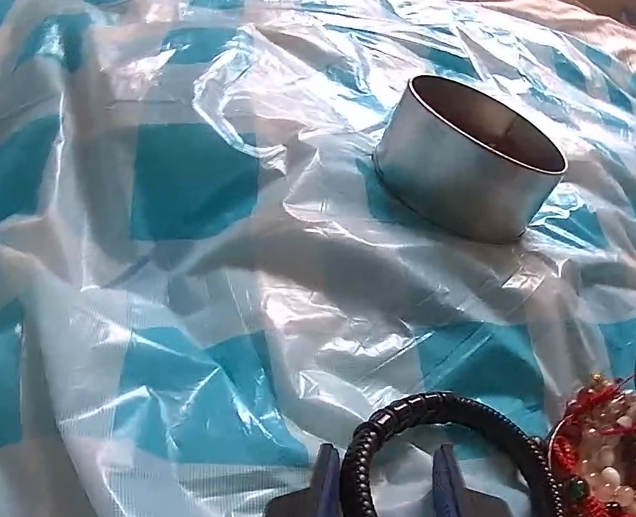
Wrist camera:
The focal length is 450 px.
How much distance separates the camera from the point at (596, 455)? Around 147 millimeters
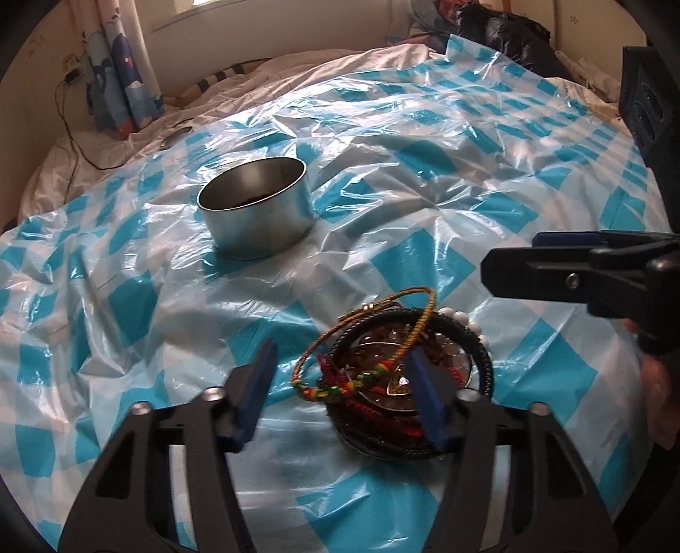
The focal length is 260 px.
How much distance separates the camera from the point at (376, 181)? Around 238 millimeters
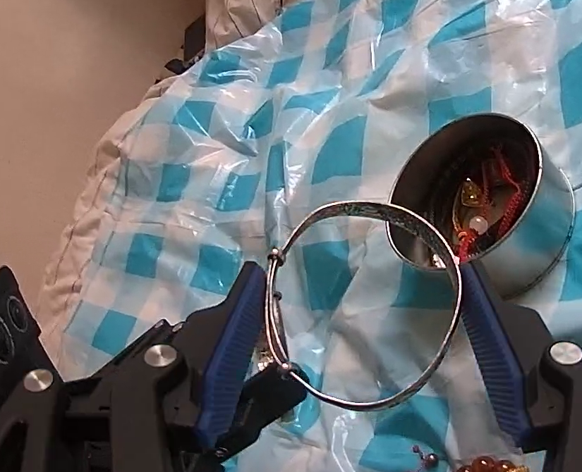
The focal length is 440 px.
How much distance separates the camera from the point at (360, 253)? Around 314 millimeters
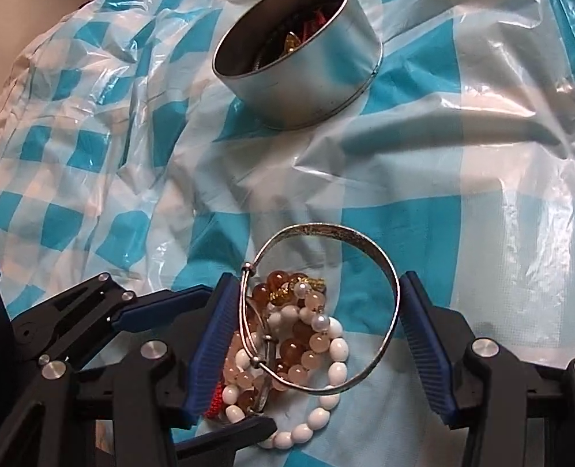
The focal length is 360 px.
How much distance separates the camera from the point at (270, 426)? Around 125 millimeters
